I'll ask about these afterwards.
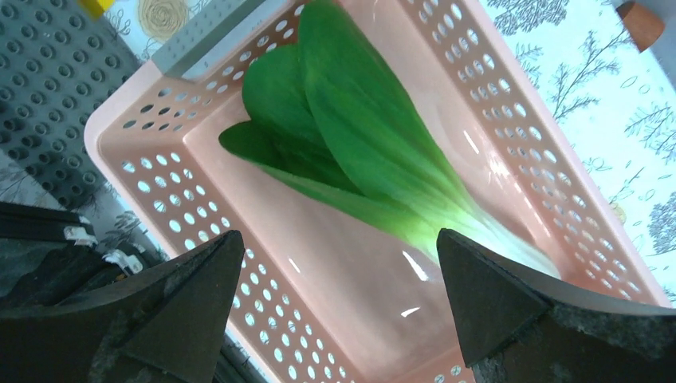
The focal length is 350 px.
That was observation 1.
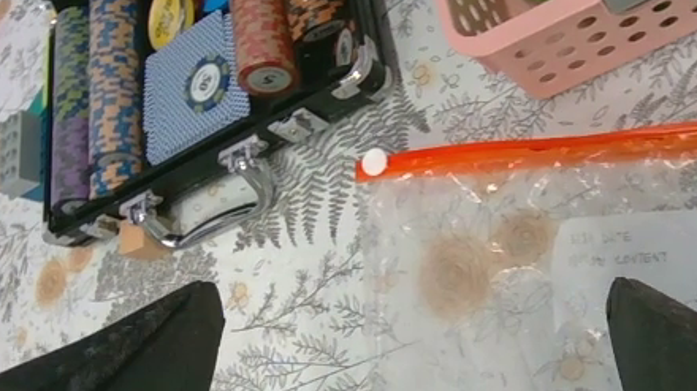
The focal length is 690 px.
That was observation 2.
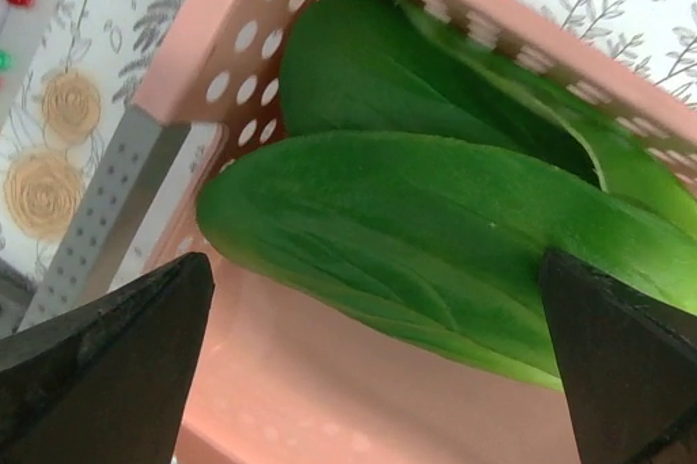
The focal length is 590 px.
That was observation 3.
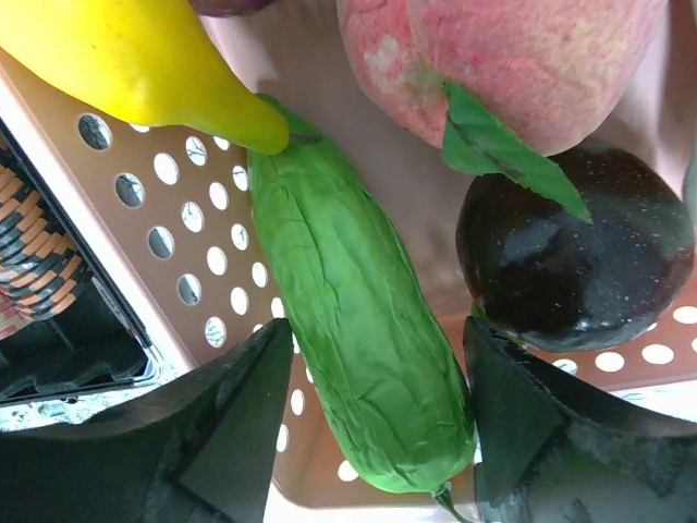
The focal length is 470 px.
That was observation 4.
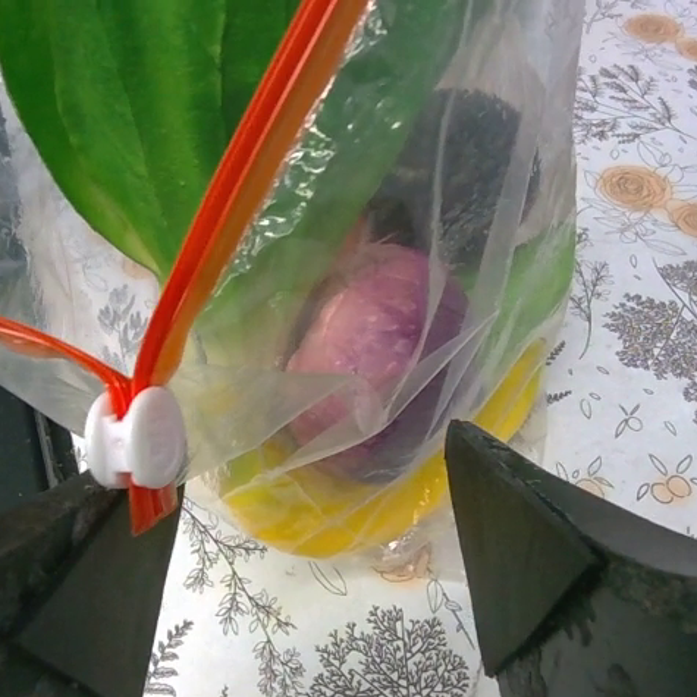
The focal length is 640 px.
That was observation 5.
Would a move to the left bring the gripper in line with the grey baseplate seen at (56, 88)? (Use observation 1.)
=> yes
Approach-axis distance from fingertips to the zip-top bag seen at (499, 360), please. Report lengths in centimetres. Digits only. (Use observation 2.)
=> 7.6
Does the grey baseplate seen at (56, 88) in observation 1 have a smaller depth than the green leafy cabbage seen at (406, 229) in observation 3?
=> no
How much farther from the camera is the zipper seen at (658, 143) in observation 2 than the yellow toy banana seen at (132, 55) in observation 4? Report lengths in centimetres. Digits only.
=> 22.0
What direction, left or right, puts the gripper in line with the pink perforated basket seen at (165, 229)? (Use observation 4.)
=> left
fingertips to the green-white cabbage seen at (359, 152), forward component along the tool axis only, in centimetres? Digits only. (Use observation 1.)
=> 5.5
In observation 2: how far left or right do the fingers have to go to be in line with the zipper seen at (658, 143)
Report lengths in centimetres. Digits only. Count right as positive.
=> +10.9
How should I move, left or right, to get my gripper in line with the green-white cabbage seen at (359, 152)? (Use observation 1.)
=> right
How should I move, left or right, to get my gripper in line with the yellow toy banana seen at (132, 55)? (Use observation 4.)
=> left
